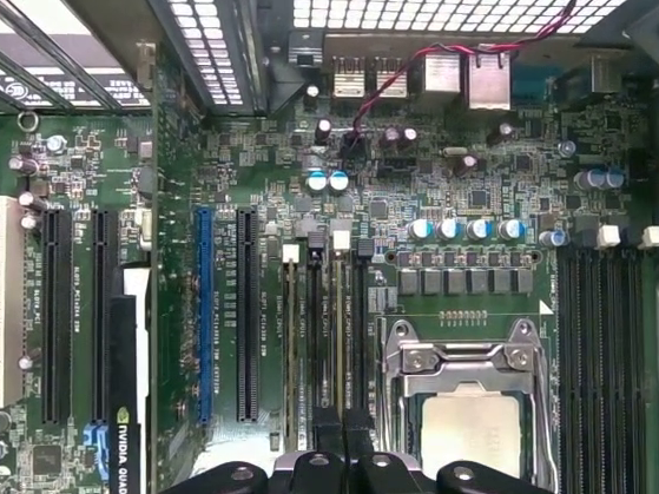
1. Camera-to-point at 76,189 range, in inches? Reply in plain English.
As far as I can tell, the point at 76,189 is 7.8 inches from the camera.
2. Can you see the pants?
no
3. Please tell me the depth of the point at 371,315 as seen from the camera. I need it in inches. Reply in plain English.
Seen from the camera, the point at 371,315 lies at a depth of 8.2 inches.
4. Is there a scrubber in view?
no
